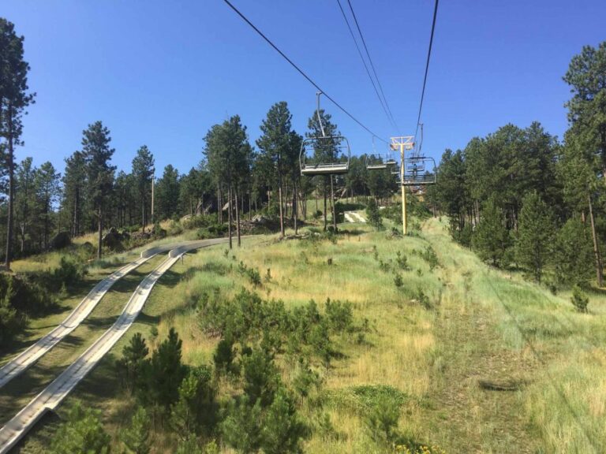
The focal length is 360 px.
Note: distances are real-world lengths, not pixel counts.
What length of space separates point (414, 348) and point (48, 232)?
72.2 metres

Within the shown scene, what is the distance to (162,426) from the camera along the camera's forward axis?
8.20 m

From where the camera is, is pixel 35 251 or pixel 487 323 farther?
pixel 35 251

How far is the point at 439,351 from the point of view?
496 inches

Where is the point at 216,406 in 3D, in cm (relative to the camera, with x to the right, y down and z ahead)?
(-218, 453, 902)

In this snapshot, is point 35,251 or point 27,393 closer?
point 27,393

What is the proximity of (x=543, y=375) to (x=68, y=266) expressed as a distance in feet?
80.1

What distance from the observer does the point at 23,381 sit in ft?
35.8

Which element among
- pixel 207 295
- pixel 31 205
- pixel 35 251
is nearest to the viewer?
pixel 207 295

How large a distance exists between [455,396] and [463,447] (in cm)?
248

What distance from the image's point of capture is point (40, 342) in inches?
550

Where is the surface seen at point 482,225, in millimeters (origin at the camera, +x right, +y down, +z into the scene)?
(19449, -128, 38688)

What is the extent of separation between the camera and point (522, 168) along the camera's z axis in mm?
46688

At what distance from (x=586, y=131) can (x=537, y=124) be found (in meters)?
26.0

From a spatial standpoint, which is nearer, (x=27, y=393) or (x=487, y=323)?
(x=27, y=393)

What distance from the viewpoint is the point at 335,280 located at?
81.8 ft

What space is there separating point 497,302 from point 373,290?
22.2 feet

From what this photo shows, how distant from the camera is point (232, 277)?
25500 millimetres

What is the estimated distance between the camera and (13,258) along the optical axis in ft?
120

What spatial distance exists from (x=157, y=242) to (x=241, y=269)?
26146 millimetres

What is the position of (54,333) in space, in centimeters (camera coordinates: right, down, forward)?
(-1044, 450, 1502)

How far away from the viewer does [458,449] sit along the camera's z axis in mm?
7043

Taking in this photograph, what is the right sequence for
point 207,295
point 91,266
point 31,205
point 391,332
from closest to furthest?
point 391,332, point 207,295, point 91,266, point 31,205
